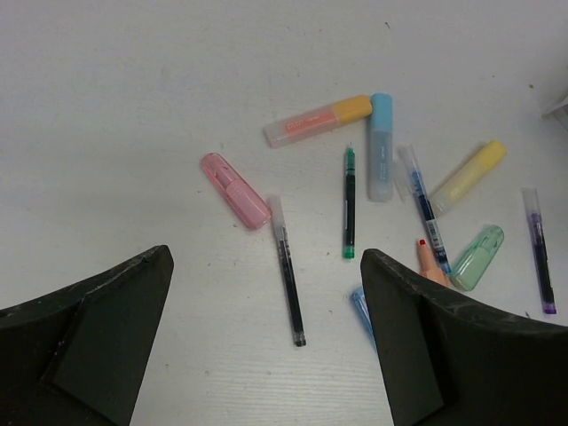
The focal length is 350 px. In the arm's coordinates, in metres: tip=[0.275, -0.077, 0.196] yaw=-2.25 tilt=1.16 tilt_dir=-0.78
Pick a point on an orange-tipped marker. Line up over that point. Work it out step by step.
Orange-tipped marker: pixel (318, 121)
Spot straight below the gripper: (227, 285)
Gap right in the picture ≈ 0.084 m
Gap up in the picture ≈ 0.165 m
Picture right, in the arm's axes = (cos(yaw), sin(yaw)) = (cos(-2.25), sin(-2.25)) = (-0.628, -0.778)
Picture up, in the arm's axes = (-sin(yaw), cos(yaw)) = (0.778, -0.628)
Move = gap right × picture right + gap up × picture up = 0.084 × (-0.628, -0.778) + 0.165 × (0.778, -0.628) = (0.076, -0.169) m
Target = tip + move = (0.275, -0.077) + (0.076, -0.169) = (0.351, -0.246) m
Distance to move = √(0.076² + (-0.169)²) = 0.185 m
Lined up to begin with (within 0.02 m)? 0.185 ≥ 0.02, so no
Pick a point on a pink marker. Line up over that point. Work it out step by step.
Pink marker: pixel (234, 190)
Spot straight below the gripper: (227, 285)
Gap right in the picture ≈ 0.002 m
Gap up in the picture ≈ 0.085 m
Picture right, in the arm's axes = (cos(yaw), sin(yaw)) = (cos(-2.25), sin(-2.25)) = (-0.628, -0.778)
Picture up, in the arm's axes = (-sin(yaw), cos(yaw)) = (0.778, -0.628)
Move = gap right × picture right + gap up × picture up = 0.002 × (-0.628, -0.778) + 0.085 × (0.778, -0.628) = (0.065, -0.055) m
Target = tip + move = (0.275, -0.077) + (0.065, -0.055) = (0.340, -0.132) m
Distance to move = √(0.065² + (-0.055)²) = 0.085 m
Lined up to begin with (within 0.02 m)? 0.085 ≥ 0.02, so no
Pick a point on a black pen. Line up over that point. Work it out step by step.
Black pen: pixel (288, 270)
Spot straight below the gripper: (227, 285)
Gap right in the picture ≈ 0.056 m
Gap up in the picture ≈ 0.014 m
Picture right, in the arm's axes = (cos(yaw), sin(yaw)) = (cos(-2.25), sin(-2.25)) = (-0.628, -0.778)
Picture up, in the arm's axes = (-sin(yaw), cos(yaw)) = (0.778, -0.628)
Move = gap right × picture right + gap up × picture up = 0.056 × (-0.628, -0.778) + 0.014 × (0.778, -0.628) = (-0.024, -0.052) m
Target = tip + move = (0.275, -0.077) + (-0.024, -0.052) = (0.251, -0.129) m
Distance to move = √((-0.024)² + (-0.052)²) = 0.057 m
Lined up to begin with (within 0.02 m)? 0.057 ≥ 0.02, so no
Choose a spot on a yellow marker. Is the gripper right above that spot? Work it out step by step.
Yellow marker: pixel (467, 177)
Spot straight below the gripper: (227, 285)
Gap right in the picture ≈ 0.254 m
Gap up in the picture ≈ 0.120 m
Picture right, in the arm's axes = (cos(yaw), sin(yaw)) = (cos(-2.25), sin(-2.25)) = (-0.628, -0.778)
Picture up, in the arm's axes = (-sin(yaw), cos(yaw)) = (0.778, -0.628)
Move = gap right × picture right + gap up × picture up = 0.254 × (-0.628, -0.778) + 0.120 × (0.778, -0.628) = (-0.066, -0.273) m
Target = tip + move = (0.275, -0.077) + (-0.066, -0.273) = (0.209, -0.350) m
Distance to move = √((-0.066)² + (-0.273)²) = 0.281 m
Lined up (within 0.02 m)? 0.281 ≥ 0.02, so no
